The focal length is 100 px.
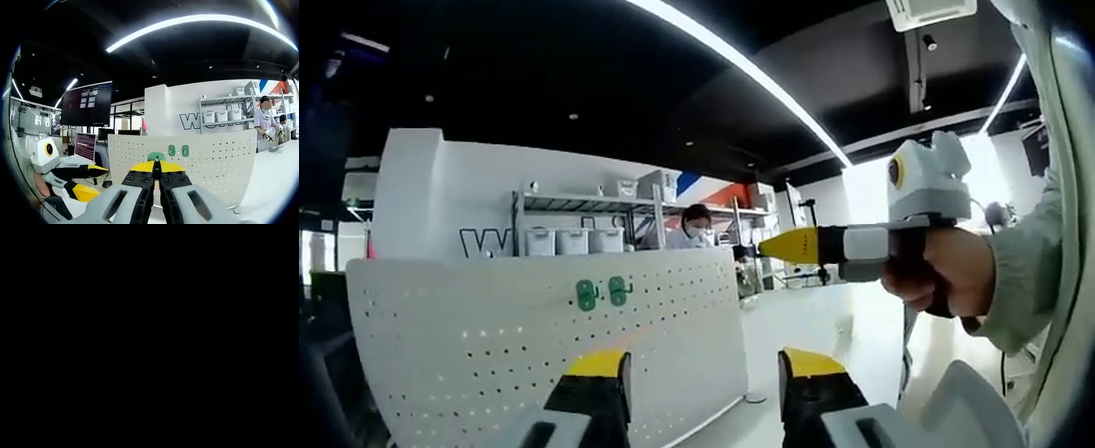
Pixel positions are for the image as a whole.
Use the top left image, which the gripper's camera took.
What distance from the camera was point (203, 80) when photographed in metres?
2.70

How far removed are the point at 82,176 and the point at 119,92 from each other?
4084 millimetres

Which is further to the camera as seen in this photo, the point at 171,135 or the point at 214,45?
the point at 171,135

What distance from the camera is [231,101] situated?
2122mm

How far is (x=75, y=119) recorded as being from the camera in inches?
25.04

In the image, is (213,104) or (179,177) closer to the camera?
(179,177)

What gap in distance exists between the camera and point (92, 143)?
0.66 meters

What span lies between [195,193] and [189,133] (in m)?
2.87

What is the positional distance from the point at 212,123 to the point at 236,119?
0.64 metres

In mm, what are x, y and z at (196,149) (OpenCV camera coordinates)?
(147, 122, 312)

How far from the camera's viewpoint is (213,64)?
2130mm

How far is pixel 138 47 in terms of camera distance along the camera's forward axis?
73.48 inches

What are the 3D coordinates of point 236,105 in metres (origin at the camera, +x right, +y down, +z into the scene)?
(2.427, -0.266, 2.197)

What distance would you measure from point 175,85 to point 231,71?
1986 mm

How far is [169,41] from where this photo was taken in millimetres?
1730

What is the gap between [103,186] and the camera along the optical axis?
18.07 inches

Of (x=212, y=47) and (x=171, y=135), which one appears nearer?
(x=212, y=47)
